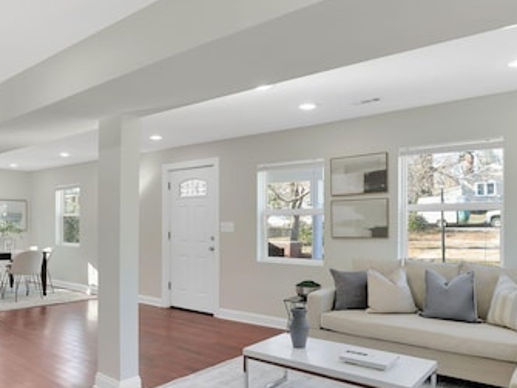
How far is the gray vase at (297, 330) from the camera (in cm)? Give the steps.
Edge pixels: (297, 306), (299, 349)
Actual span ≈ 30.0 cm
Span in pixels = sqrt((299 - 297)^2 + (349 - 306)^2) = 43 px
Focal length ≈ 450 px
Depth = focal length * actual span / span in pixels = 450 * 30.0 / 43 = 314.0 cm
